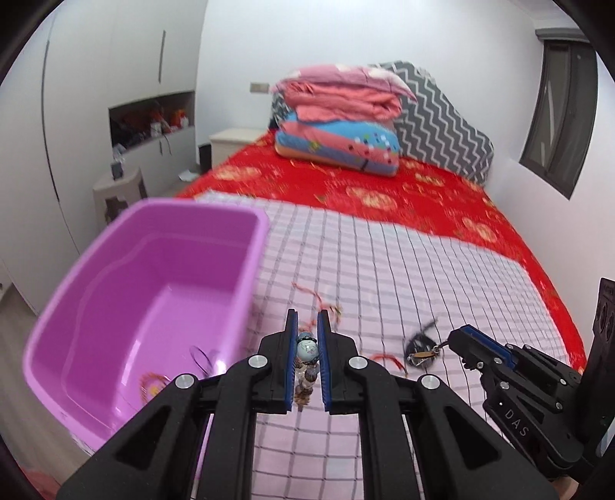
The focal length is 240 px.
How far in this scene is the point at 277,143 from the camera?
1095 mm

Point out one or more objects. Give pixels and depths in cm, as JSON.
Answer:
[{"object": "purple tub", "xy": [246, 277], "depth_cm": 24.1}]

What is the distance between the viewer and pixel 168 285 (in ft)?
1.401

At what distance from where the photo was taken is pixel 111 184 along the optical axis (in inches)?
35.07

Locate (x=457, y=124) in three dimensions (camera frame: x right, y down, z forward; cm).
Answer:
(117.1, -103.5, 134.6)

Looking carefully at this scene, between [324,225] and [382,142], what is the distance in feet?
2.135

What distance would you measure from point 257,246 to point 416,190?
110.8 cm

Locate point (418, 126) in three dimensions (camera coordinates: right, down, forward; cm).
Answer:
(83.5, -97.8, 143.7)

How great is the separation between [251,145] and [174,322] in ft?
3.999

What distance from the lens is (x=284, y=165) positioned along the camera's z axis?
1067 mm

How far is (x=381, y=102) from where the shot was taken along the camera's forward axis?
0.950 meters

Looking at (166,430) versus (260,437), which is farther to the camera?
(260,437)

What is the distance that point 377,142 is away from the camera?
1.012 m

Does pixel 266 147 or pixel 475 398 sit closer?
pixel 475 398

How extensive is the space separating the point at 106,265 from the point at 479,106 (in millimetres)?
2367

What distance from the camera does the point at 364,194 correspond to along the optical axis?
94.3 centimetres

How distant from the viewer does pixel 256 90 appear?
5.371ft

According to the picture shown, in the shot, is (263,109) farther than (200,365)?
Yes
